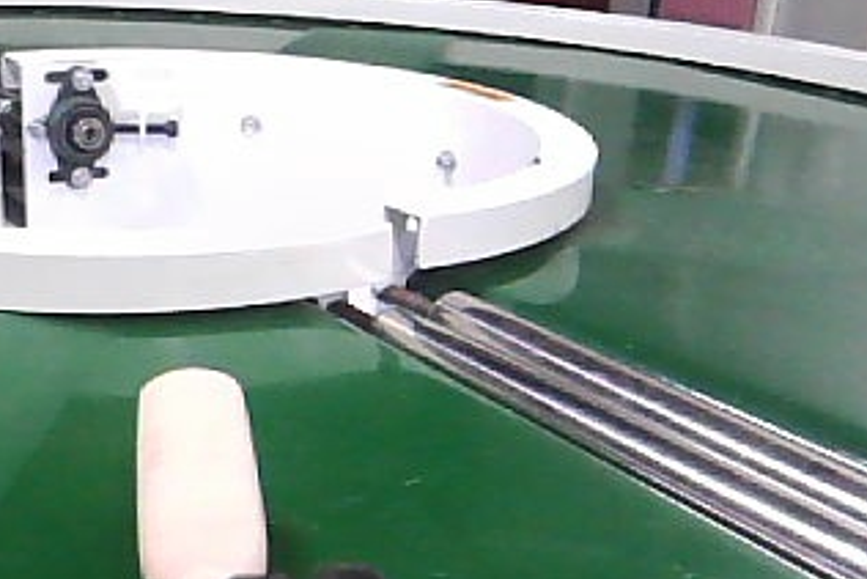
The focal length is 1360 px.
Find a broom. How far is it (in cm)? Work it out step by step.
Pixel: (201, 500)
Edges: (138, 532), (267, 532)
Apparent size = 267 - 138 = 129 px
Actual size: about 3.8 cm
Depth = focal length * actual size / apparent size = 1360 * 3.8 / 129 = 40.1 cm
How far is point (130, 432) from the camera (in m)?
0.577
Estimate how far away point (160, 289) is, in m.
0.691
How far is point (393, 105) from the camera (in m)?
1.169
